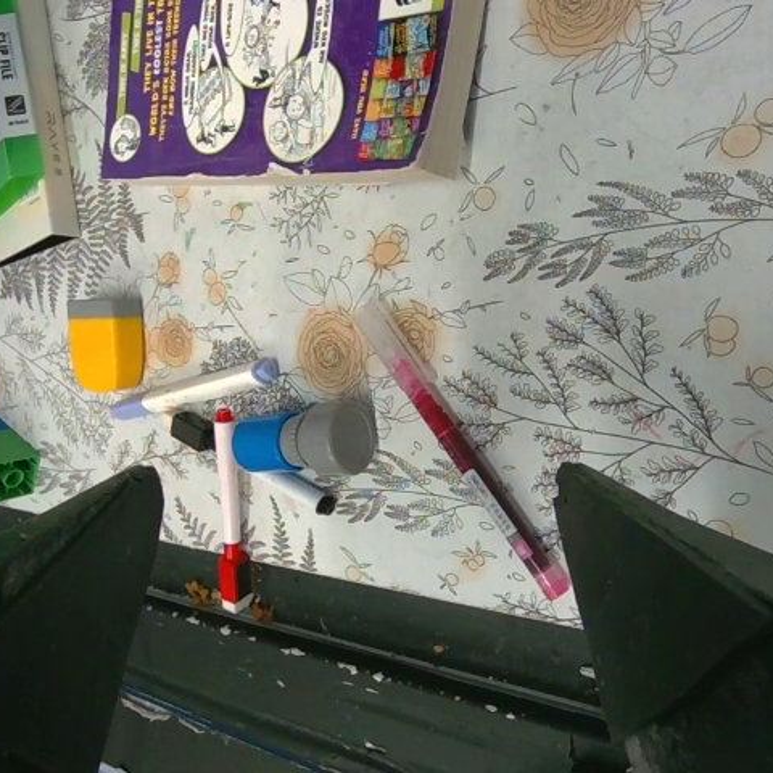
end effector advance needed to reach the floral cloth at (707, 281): 9.6 cm.
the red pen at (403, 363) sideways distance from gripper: Right 1.8 cm.
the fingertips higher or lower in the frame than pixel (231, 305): Lower.
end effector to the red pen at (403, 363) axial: 11.5 cm.
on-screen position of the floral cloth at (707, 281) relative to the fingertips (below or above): Above.
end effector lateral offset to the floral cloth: Right 11.6 cm.
